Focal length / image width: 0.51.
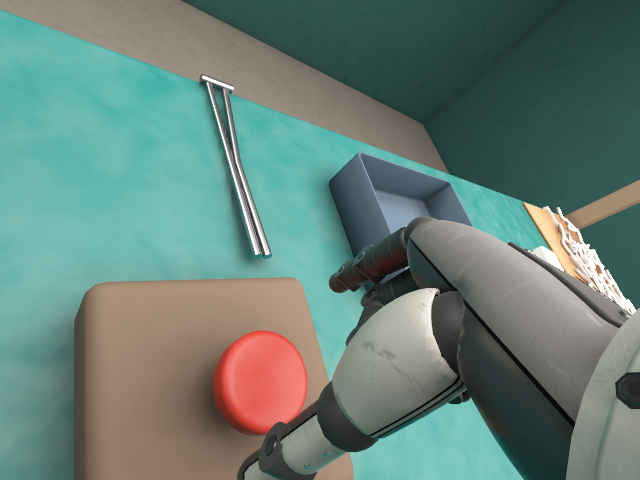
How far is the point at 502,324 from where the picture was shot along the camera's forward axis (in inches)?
2.37

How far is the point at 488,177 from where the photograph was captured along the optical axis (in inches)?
110.27

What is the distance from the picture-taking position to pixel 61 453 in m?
0.168

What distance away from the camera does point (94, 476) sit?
0.449 ft

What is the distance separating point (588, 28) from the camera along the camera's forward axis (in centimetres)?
234.5

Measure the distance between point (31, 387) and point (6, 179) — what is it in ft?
0.425

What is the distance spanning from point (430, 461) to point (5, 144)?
0.418m

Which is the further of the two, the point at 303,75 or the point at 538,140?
the point at 538,140

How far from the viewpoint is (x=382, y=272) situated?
14.1cm

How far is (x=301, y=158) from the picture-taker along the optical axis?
42.0cm

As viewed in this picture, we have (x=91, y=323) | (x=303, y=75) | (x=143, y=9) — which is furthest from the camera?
(x=303, y=75)

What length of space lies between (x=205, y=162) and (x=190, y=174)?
0.080 ft

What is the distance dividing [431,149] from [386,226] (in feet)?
9.873

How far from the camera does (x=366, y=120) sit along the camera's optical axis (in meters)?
2.494

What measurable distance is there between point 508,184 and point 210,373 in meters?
2.993

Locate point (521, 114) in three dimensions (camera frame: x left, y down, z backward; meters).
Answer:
(-1.580, -0.984, -2.637)

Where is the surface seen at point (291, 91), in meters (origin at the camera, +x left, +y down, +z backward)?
(0.171, -0.890, -2.015)

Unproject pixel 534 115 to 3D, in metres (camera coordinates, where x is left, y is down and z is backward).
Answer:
(-1.639, -0.951, -2.569)

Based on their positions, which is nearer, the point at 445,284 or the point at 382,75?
the point at 445,284

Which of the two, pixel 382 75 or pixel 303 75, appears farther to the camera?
pixel 382 75

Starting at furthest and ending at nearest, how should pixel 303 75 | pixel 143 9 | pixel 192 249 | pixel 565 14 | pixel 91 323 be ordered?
pixel 565 14 > pixel 303 75 > pixel 143 9 > pixel 192 249 > pixel 91 323

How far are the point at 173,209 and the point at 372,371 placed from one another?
242mm

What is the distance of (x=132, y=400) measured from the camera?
0.506 ft
